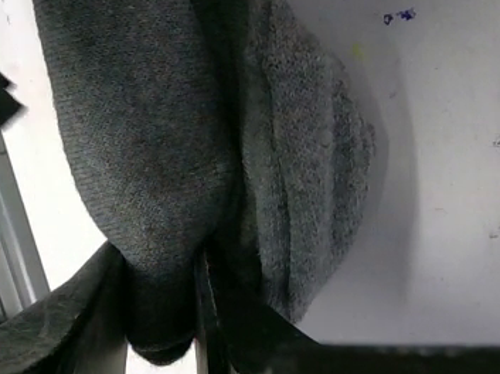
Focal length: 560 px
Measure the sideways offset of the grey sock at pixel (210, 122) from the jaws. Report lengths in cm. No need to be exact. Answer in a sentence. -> Centering the tool tip on the grey sock at pixel (210, 122) calls for a sideways translation of 1 centimetre right.
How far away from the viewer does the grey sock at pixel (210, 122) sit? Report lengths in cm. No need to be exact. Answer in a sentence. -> The grey sock at pixel (210, 122) is at a depth of 12 centimetres.
